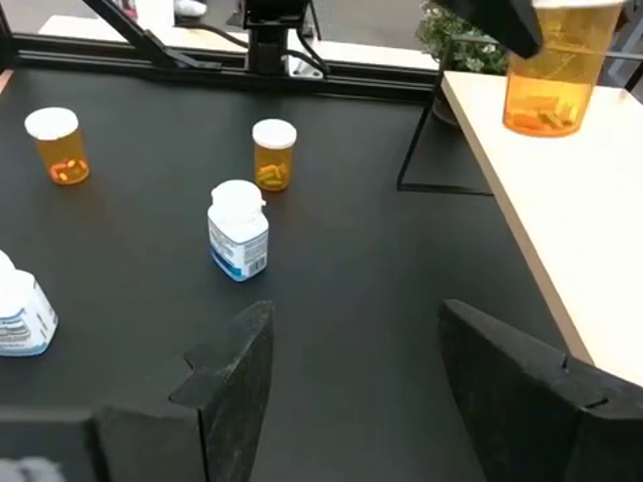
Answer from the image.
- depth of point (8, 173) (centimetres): 44.9
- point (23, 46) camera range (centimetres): 59.0
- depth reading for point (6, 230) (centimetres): 39.8
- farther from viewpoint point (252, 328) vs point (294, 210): point (294, 210)
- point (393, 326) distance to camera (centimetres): 38.6
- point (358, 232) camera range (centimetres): 45.8
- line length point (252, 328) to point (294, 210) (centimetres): 38.5
